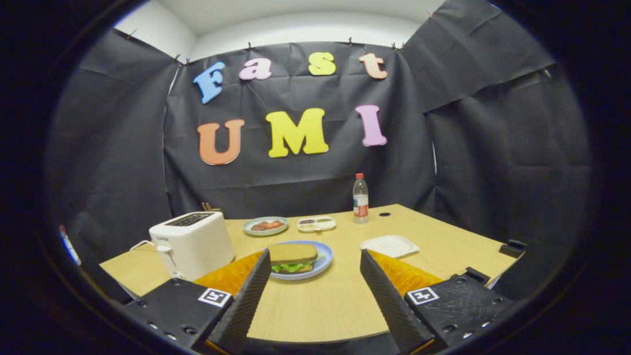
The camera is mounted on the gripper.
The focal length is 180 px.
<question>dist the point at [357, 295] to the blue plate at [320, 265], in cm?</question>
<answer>13.9 centimeters.</answer>
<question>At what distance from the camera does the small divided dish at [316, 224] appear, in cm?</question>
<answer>74.8 centimeters.</answer>
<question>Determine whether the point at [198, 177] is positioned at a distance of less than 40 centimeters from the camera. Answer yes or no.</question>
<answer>No.</answer>
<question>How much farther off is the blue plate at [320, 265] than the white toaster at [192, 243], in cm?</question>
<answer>11.6 centimeters.</answer>
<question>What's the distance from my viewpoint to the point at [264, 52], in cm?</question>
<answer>101.0 centimeters.</answer>
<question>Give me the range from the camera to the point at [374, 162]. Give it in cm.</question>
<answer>110.6 centimeters.</answer>
